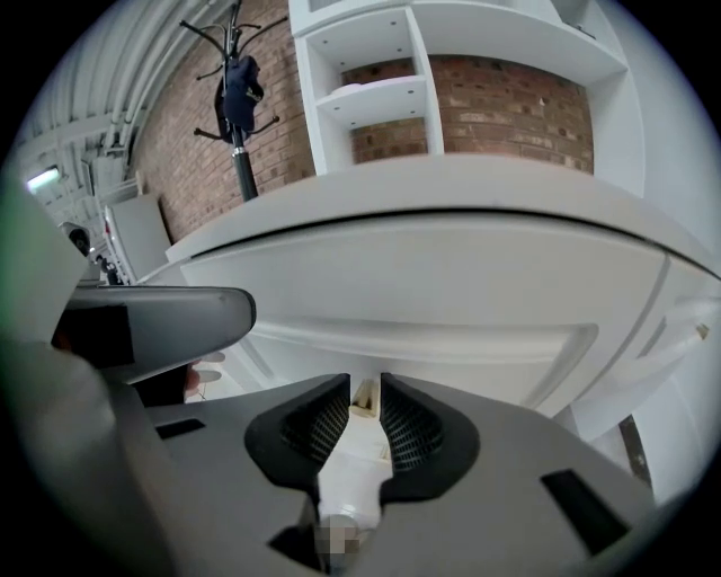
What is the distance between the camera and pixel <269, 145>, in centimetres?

62.1 centimetres

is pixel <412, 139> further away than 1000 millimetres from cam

No

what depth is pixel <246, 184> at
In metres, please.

0.424 metres

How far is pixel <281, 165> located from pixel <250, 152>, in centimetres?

23.3 centimetres

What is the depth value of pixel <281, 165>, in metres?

0.667 metres

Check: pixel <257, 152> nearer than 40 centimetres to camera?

No

